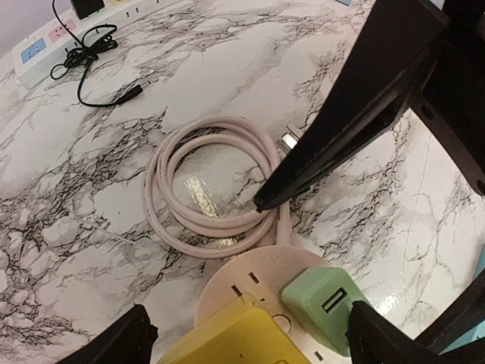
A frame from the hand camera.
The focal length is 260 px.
Query: Asked which side of the green adapter near (320, 297) the yellow cube socket near (241, 334) is on, which answer would be a lie, left or right?
Result: right
Query: After mirroring the image top-to-bottom, is the green adapter near (320, 297) on the right or left side?
Result: right
Query: After a quarter turn to the right, which edge would the black adapter near (83, 9) be closer to, the bottom or top?
Result: top
Query: If the camera faces along -z, as in OpenGL, which would have the larger z coordinate, the black adapter near (83, 9) or the yellow cube socket near (241, 334)?
Result: the yellow cube socket
Query: Which of the yellow cube socket near (241, 334) or the black adapter near (83, 9) would a right-to-left scan of the image pass over first?
Result: the yellow cube socket
Query: If the camera were level and pointing due north, would the white power strip near (44, 49) be toward the west or east?
Result: west
